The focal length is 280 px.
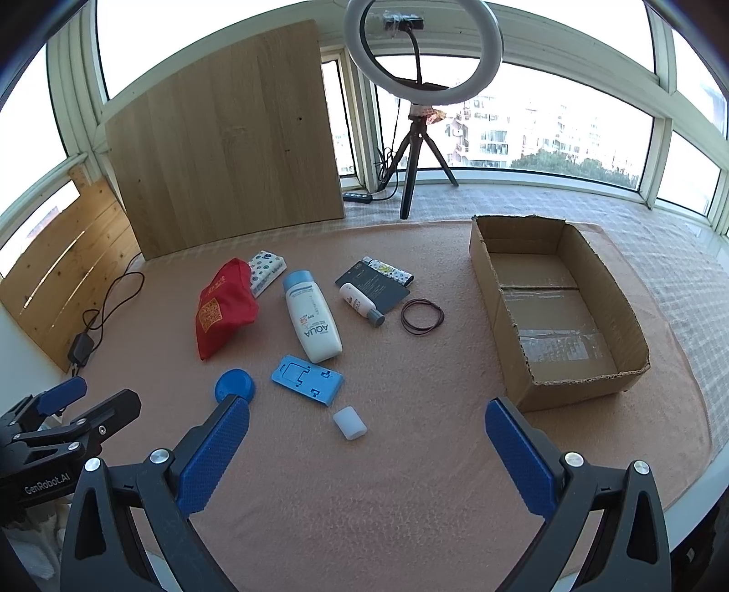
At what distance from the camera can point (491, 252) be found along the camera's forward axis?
0.387 m

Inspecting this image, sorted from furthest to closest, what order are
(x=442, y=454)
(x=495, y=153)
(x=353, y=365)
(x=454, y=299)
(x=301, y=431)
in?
(x=495, y=153) → (x=454, y=299) → (x=353, y=365) → (x=301, y=431) → (x=442, y=454)

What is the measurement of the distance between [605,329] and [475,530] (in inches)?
10.97

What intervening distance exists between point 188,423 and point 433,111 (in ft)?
1.919

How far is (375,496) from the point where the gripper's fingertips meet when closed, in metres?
0.143

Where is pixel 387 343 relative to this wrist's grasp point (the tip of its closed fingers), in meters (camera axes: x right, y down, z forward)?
(0.023, -0.006, 0.185)

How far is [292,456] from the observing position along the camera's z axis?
0.240 m

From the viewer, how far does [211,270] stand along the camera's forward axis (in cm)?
46.9

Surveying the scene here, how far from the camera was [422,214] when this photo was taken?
494 mm

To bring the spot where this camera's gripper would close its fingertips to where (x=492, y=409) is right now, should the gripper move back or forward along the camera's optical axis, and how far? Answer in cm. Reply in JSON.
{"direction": "back", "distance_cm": 3.1}

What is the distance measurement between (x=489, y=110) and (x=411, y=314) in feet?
1.759

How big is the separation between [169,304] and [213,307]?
0.195 meters

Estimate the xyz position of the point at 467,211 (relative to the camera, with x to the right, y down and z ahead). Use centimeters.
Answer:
(19.4, -20.2, 49.0)

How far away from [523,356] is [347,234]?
1.166 feet

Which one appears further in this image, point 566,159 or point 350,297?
point 566,159

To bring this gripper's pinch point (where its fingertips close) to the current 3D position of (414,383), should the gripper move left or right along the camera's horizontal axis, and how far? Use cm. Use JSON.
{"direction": "right", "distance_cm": 4.8}

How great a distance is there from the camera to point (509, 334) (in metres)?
0.240

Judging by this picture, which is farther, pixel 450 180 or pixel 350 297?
pixel 450 180

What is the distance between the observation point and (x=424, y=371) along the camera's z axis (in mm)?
285

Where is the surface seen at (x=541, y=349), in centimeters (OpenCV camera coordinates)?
(19.9, 3.8, 27.3)

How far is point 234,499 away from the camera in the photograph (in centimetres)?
21.1

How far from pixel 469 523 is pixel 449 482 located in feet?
0.149

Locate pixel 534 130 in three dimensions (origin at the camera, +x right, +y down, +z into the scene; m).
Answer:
(0.409, -0.453, 0.481)

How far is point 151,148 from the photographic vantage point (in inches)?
15.45

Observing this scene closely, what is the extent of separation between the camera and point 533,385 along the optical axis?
0.631ft

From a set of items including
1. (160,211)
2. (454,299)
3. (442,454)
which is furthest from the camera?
(160,211)

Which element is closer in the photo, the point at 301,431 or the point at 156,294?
the point at 301,431
